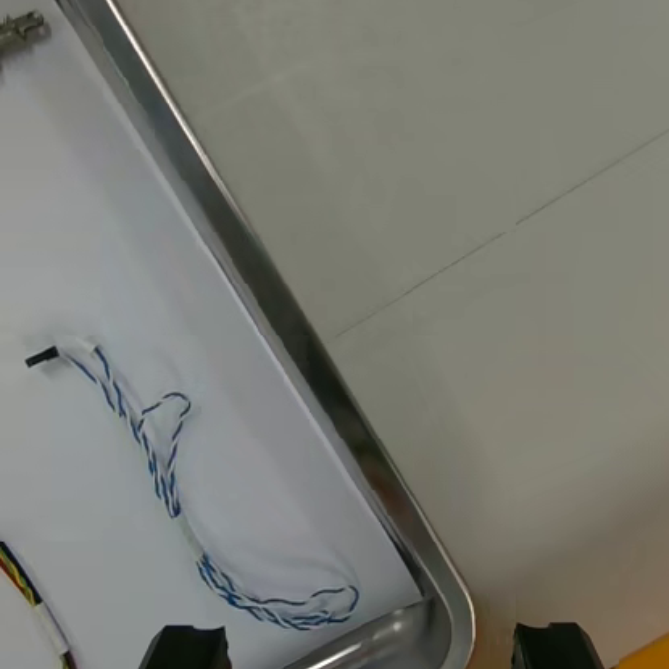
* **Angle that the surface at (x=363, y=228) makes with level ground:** 0°
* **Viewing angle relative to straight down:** 10°
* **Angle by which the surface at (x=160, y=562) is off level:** 0°
